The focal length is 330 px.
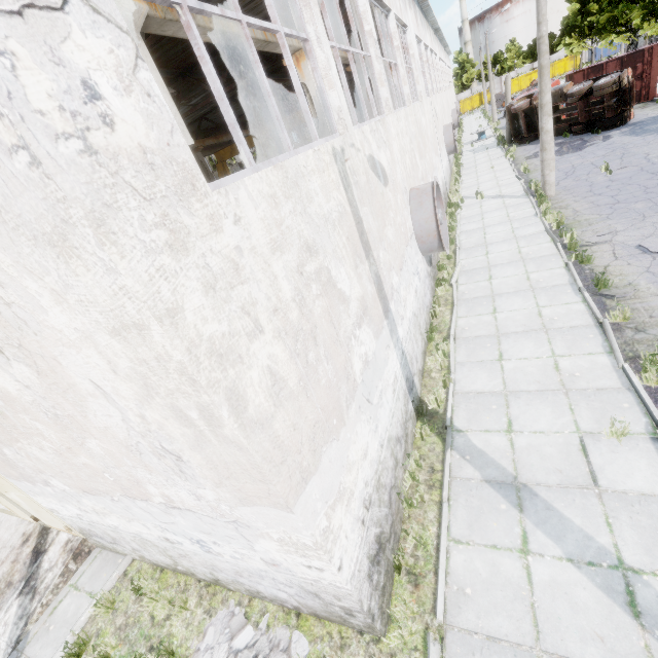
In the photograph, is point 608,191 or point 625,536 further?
point 608,191

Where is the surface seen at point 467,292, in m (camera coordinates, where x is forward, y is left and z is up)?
(10.32, -4.34, 1.14)

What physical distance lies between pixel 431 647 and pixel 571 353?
588 centimetres

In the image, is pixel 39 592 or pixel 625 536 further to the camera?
pixel 39 592

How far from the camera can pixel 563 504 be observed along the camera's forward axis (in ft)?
15.4

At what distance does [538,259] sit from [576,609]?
937 cm

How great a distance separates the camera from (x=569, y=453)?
17.0 ft

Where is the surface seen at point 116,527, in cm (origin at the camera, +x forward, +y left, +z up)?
(539, 348, -326)

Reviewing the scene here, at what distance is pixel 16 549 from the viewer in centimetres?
752

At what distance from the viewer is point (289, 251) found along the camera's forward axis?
129 inches

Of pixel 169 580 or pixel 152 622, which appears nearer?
pixel 152 622

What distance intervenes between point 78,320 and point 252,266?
49.0 inches

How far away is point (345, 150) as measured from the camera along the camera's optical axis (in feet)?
16.6

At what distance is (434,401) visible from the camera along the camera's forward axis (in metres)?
6.93

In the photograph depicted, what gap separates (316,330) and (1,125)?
2.64m

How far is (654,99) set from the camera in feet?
71.3

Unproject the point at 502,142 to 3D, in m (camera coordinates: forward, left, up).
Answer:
(26.75, -14.09, 15.17)

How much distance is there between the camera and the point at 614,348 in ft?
21.1

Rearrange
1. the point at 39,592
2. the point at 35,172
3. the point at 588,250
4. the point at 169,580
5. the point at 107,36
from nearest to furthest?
the point at 35,172, the point at 107,36, the point at 169,580, the point at 39,592, the point at 588,250

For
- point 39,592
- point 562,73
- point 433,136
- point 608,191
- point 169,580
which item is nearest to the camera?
point 169,580

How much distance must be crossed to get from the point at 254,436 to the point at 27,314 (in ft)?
5.98

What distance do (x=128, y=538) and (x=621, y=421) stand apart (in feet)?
26.6

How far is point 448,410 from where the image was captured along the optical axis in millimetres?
6598
